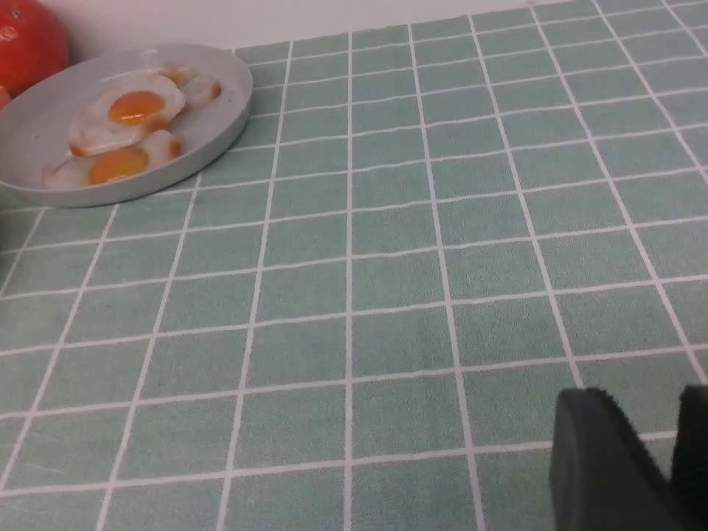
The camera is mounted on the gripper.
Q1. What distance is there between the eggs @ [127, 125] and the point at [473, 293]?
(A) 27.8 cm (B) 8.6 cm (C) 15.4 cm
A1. A

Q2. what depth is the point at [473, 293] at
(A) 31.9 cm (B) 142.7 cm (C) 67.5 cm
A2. A

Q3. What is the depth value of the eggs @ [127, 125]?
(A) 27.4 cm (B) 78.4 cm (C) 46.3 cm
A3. C

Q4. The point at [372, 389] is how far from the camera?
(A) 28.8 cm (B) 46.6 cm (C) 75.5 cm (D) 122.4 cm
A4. A

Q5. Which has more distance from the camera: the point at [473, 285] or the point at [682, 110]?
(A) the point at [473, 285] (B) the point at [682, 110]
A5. B

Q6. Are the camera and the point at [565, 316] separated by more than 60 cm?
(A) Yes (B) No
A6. B

